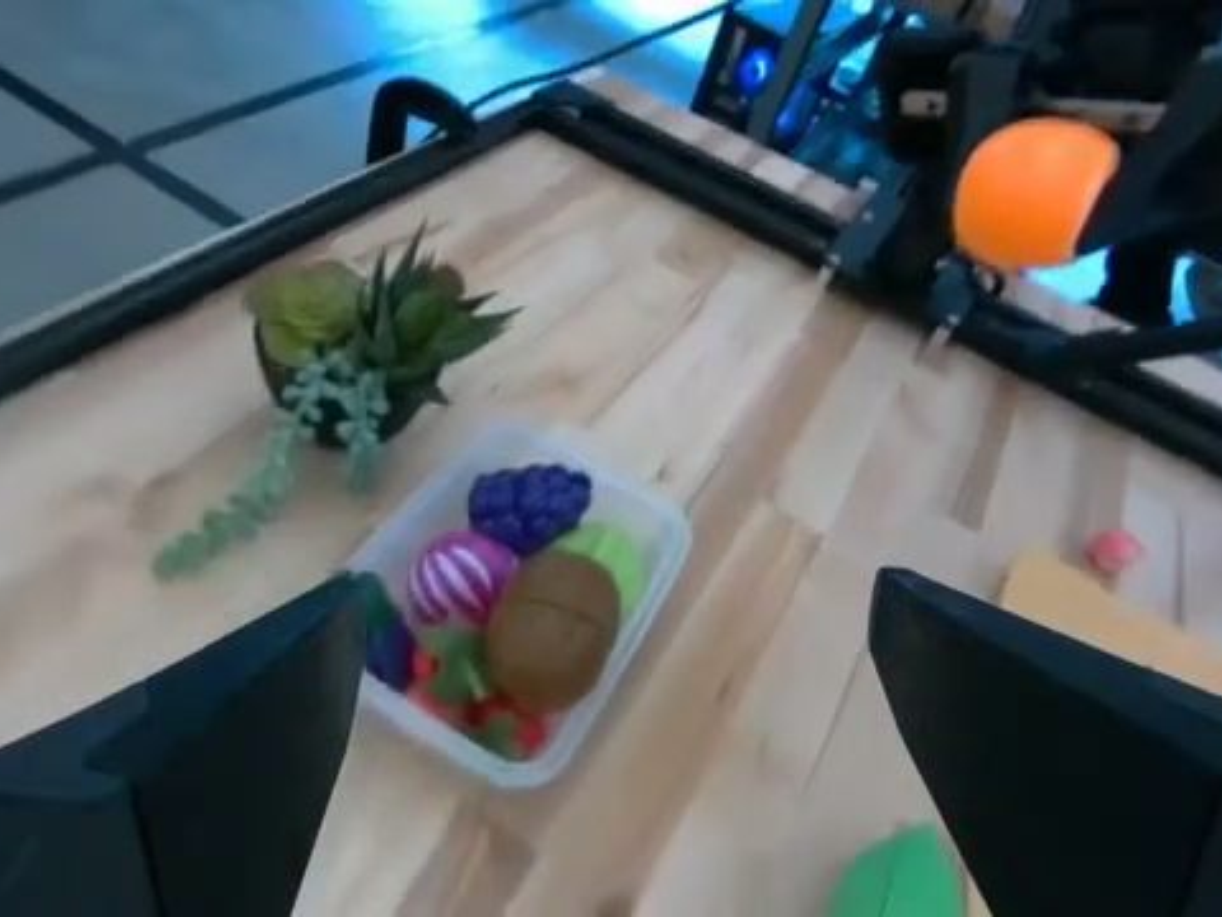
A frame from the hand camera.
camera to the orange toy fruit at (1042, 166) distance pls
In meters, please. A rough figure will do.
0.28 meters
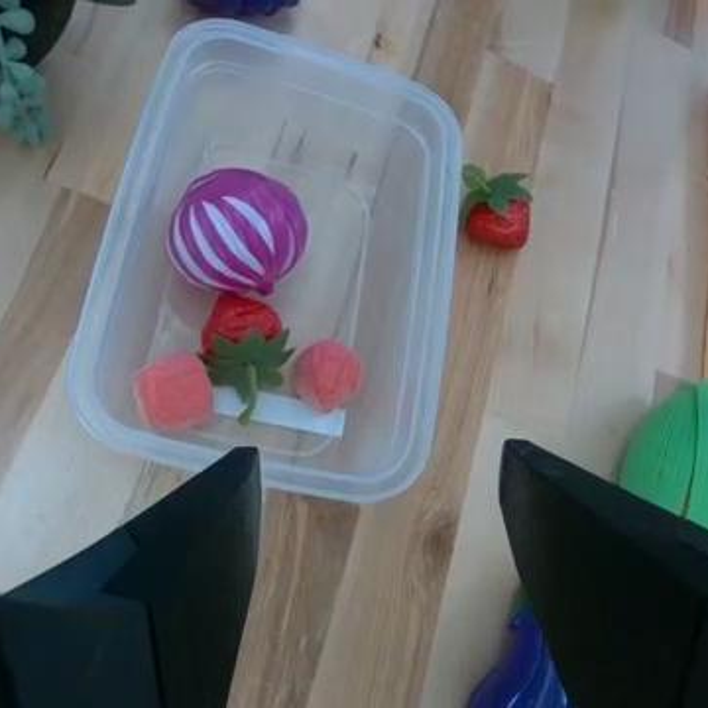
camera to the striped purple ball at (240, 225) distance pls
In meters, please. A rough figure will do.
0.22 meters
